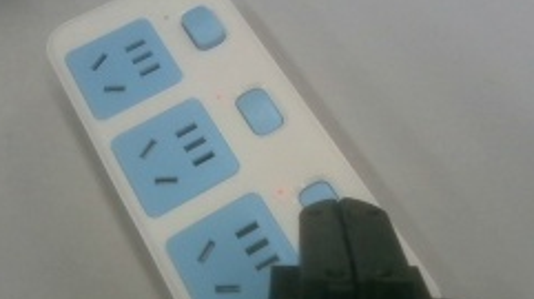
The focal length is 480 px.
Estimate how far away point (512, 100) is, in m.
0.20
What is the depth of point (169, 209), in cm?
15.4
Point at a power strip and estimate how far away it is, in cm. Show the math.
Location: (220, 153)
Endpoints: (125, 204), (307, 106)
Size in pixels = √((307 - 125)² + (204 - 106)²) = 207 px
Real size ≈ 6.9 cm
Distance from the camera = focal length × real size / size in pixels = 480 × 6.9 / 207 = 16.0 cm
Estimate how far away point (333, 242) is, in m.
0.10
